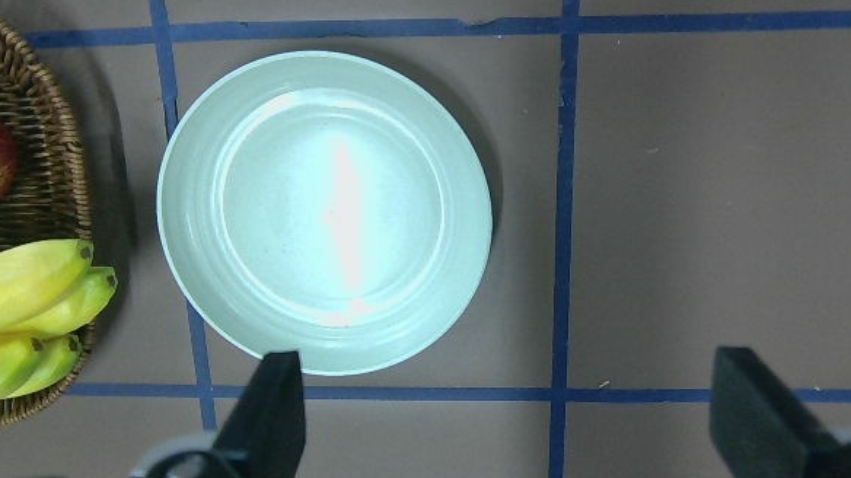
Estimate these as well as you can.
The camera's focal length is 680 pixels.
[INFO] TCP lateral offset to the mint-green plate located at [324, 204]: 99 millimeters to the left
[INFO] lateral gap from the gripper to the basket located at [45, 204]: 275 millimeters to the left
[INFO] the basket offset from the fingertips along pointing direction: 263 millimeters
[INFO] end effector to the mint-green plate axial: 261 millimeters
